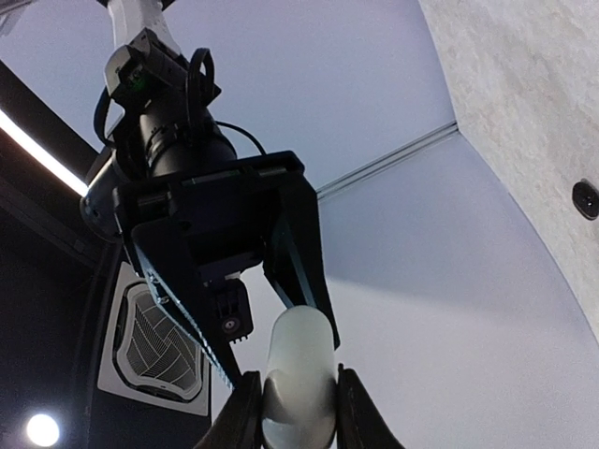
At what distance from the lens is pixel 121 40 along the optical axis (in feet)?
0.77

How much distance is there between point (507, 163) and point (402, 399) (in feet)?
1.81

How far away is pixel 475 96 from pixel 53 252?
2507 mm

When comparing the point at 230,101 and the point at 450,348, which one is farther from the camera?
the point at 230,101

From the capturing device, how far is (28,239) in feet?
5.45

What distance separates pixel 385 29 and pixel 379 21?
27 mm

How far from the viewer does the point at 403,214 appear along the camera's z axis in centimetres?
83.7

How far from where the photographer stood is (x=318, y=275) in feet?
0.45

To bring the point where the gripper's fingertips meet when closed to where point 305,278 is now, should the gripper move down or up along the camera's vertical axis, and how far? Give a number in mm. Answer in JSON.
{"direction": "up", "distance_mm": 28}

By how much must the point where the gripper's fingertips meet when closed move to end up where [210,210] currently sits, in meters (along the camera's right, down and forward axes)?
(-0.040, -0.057, 0.048)

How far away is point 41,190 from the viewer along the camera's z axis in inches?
71.63

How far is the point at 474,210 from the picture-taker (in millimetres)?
721

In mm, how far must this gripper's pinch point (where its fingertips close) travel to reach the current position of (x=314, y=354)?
12

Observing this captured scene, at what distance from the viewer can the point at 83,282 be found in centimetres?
201.3

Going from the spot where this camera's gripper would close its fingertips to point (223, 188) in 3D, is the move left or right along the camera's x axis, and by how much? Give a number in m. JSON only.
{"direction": "left", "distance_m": 0.034}

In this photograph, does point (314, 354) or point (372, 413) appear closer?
point (372, 413)

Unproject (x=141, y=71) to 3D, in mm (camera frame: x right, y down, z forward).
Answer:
(-113, -108, 196)

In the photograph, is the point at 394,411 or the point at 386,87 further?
the point at 386,87

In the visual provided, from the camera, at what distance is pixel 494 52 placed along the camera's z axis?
0.40 meters

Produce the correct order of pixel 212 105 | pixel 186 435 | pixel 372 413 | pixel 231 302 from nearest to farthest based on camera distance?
pixel 372 413, pixel 231 302, pixel 212 105, pixel 186 435

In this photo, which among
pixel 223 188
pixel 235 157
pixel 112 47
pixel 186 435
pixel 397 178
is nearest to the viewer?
pixel 223 188

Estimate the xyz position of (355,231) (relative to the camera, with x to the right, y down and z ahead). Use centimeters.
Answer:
(16.5, 3.3, 89.3)

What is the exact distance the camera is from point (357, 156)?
96.3 centimetres

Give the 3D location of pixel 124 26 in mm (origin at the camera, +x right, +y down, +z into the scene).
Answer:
(-165, -186, 237)

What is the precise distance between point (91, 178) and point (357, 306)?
663 mm

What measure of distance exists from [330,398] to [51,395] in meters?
2.19

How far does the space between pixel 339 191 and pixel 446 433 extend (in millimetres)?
758
